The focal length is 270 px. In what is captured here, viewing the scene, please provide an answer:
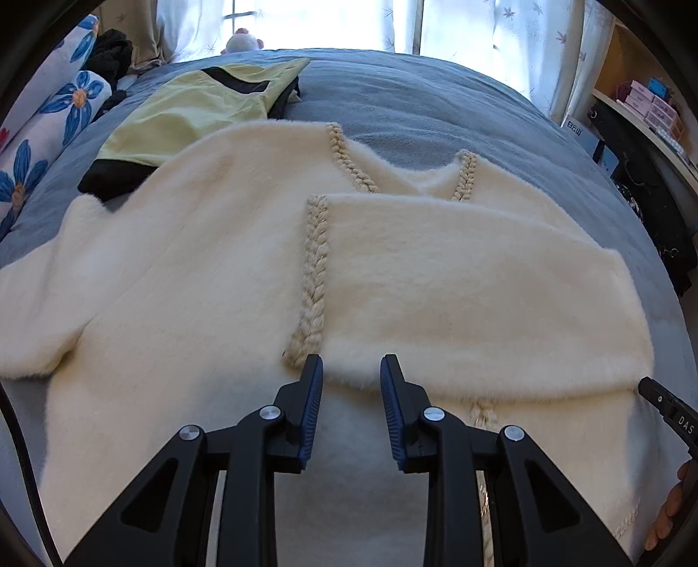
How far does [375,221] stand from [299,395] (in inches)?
5.34

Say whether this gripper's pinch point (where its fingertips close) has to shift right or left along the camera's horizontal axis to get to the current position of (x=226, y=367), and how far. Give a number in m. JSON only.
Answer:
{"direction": "left", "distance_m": 0.061}

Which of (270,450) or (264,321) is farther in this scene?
(264,321)

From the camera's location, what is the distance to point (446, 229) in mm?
183

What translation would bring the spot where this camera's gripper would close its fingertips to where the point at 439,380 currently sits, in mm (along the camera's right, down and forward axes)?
(48, 10, 0)

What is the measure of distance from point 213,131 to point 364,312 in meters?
0.254

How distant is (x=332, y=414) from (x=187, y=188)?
0.206m

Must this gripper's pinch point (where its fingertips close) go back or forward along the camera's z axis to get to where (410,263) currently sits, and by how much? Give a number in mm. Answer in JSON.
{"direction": "forward", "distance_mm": 36}

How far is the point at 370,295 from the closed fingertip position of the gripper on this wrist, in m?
0.045

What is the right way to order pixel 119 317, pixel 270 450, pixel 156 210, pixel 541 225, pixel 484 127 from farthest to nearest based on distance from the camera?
pixel 484 127 > pixel 541 225 > pixel 156 210 > pixel 119 317 > pixel 270 450

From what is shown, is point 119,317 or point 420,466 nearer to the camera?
point 420,466

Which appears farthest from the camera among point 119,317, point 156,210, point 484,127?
point 484,127

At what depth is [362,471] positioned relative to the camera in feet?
0.342

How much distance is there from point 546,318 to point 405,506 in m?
0.156

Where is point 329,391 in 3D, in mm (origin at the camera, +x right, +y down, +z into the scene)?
(-9, 47, 126)

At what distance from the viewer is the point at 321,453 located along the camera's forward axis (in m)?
0.107

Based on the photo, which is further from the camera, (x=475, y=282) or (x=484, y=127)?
(x=484, y=127)

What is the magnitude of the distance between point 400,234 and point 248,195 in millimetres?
120

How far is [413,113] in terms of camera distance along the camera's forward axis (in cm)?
34.8

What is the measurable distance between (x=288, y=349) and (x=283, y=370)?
11 millimetres

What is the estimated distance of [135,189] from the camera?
0.663ft

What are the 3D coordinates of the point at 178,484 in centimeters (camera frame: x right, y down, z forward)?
(-3.9, 4.3, 4.1)

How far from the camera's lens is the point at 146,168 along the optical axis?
0.664 ft

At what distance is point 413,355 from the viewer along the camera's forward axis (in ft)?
0.454

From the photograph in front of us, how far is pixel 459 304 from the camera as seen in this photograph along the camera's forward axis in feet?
0.500

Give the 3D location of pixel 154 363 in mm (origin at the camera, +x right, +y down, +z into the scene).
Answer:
(-106, 37, 116)

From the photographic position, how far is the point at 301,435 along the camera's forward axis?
0.068 meters
